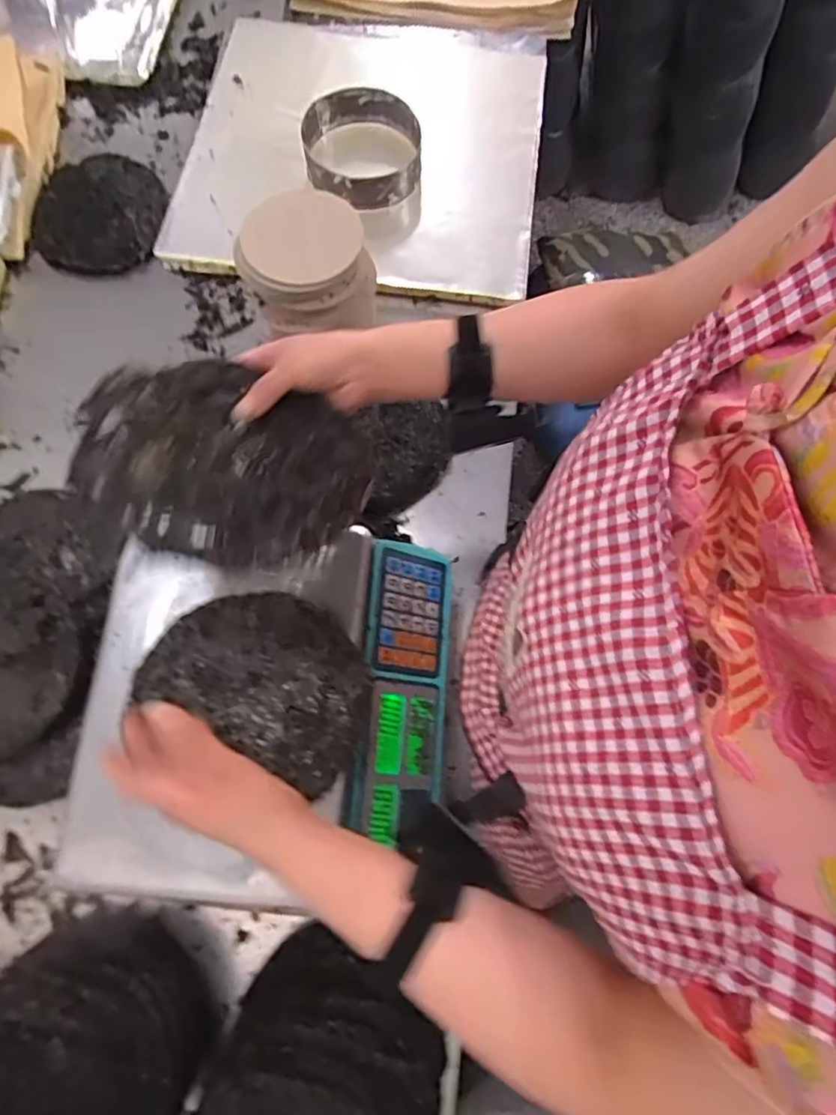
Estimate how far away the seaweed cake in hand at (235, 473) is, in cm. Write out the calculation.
Opposite edges: (69, 464), (374, 464)
True span ≈ 21.8 cm
Span in pixels = 374 - 69 = 305 px
Focal length ≈ 590 px
Distance = focal length × true span / span in pixels = 590 × 21.8 / 305 = 42.2 cm
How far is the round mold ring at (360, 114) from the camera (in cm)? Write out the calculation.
Opposite edges: (360, 87), (360, 212)
True span ≈ 18.6 cm
Span in pixels = 212 - 87 = 125 px
Distance = focal length × true span / span in pixels = 590 × 18.6 / 125 = 87.8 cm
